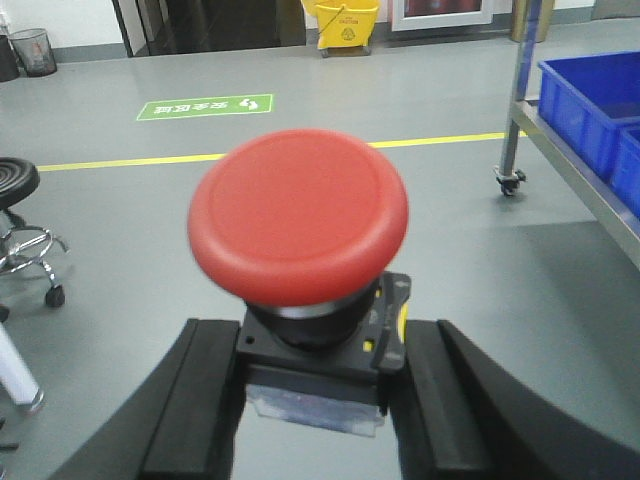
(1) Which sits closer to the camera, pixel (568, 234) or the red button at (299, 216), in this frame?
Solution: red button at (299, 216)
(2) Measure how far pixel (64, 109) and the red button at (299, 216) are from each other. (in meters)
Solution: 3.44
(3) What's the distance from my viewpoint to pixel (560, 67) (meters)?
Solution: 1.56
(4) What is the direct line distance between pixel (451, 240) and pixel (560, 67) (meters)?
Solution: 0.65
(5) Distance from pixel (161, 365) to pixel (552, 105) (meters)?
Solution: 1.66
